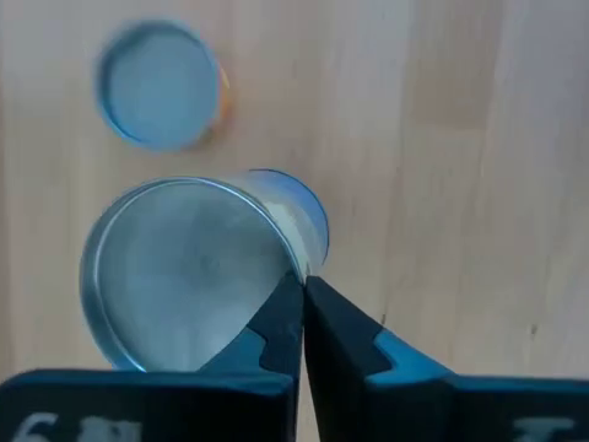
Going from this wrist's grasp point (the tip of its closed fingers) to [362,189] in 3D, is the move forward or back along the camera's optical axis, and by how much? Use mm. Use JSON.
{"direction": "forward", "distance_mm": 121}

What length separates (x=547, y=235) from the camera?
0.23m

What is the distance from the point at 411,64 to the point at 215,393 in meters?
0.22

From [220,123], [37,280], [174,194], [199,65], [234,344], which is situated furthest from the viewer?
[37,280]

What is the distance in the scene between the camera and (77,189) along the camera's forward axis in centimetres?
23.2

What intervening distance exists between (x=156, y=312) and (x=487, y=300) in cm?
19.5

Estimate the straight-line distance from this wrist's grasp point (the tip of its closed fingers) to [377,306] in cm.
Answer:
14.4

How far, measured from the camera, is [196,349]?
13.0 cm

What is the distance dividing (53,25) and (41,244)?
0.431 ft

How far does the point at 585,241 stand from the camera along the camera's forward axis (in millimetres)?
235

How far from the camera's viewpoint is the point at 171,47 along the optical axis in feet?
0.63

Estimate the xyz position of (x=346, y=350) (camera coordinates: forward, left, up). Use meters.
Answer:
(0.067, -0.009, -0.022)

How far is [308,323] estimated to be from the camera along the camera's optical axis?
0.09 m

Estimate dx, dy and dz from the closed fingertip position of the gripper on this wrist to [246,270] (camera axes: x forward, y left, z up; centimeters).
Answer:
(2.0, 1.7, 0.4)

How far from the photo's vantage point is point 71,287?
24.2 cm

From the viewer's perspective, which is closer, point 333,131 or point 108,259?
point 108,259

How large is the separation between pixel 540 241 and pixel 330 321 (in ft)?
0.67

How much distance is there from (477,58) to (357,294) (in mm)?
145

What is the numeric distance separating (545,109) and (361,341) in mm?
213

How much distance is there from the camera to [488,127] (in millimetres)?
226

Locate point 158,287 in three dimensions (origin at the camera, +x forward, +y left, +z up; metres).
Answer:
(0.129, 0.046, -0.022)

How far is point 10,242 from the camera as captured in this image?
9.33 inches

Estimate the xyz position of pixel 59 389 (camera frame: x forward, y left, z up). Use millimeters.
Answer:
(34, 21, -15)

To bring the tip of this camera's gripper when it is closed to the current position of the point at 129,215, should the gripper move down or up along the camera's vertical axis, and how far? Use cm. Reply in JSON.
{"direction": "up", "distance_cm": 2.2}

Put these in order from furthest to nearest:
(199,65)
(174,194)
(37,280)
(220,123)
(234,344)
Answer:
(37,280), (220,123), (199,65), (174,194), (234,344)

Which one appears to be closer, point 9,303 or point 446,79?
point 446,79
